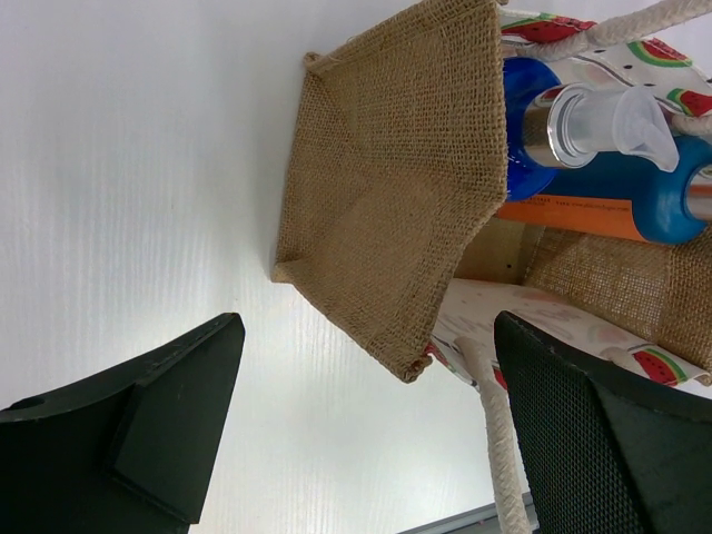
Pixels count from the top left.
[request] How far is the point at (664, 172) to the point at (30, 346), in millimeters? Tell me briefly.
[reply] The distance of the point at (664, 172) from the point at (30, 346) is about 335 mm.
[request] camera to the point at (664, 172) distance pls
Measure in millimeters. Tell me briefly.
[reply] The camera sees the point at (664, 172) at a depth of 210 mm.
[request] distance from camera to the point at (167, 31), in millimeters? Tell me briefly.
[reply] Seen from the camera, the point at (167, 31) lies at a depth of 223 mm.
